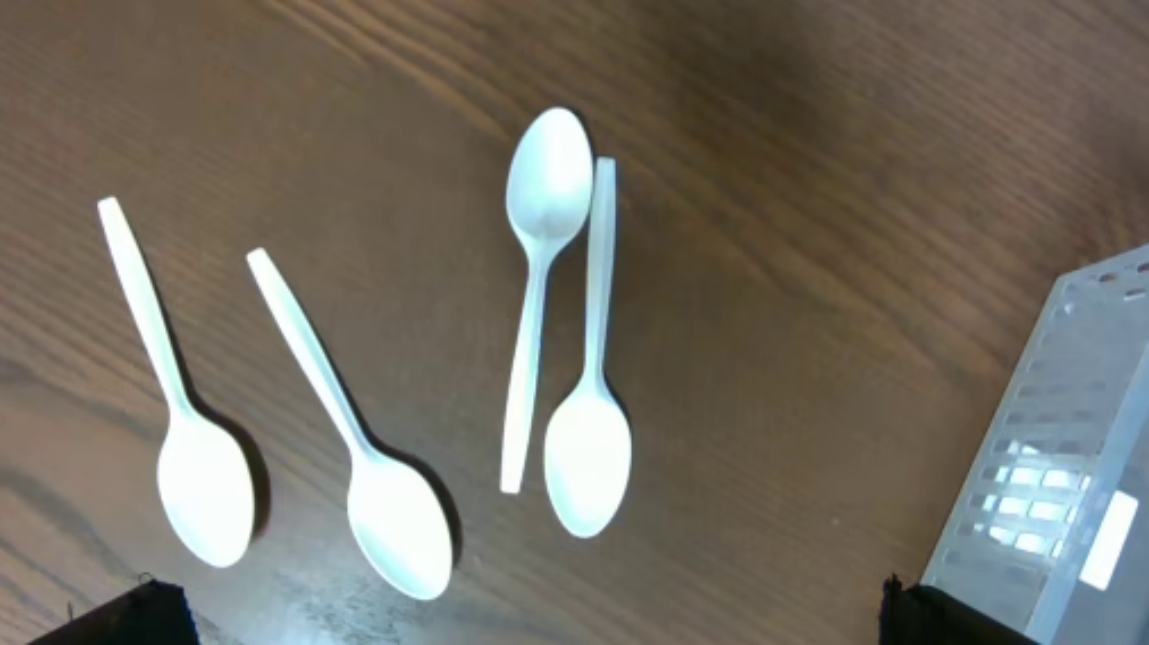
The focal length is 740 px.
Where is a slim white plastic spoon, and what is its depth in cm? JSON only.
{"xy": [586, 434], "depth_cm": 31.9}
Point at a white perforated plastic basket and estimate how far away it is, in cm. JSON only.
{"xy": [1131, 382], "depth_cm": 25.5}
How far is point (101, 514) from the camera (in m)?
0.314
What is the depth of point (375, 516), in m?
0.312
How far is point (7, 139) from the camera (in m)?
0.323
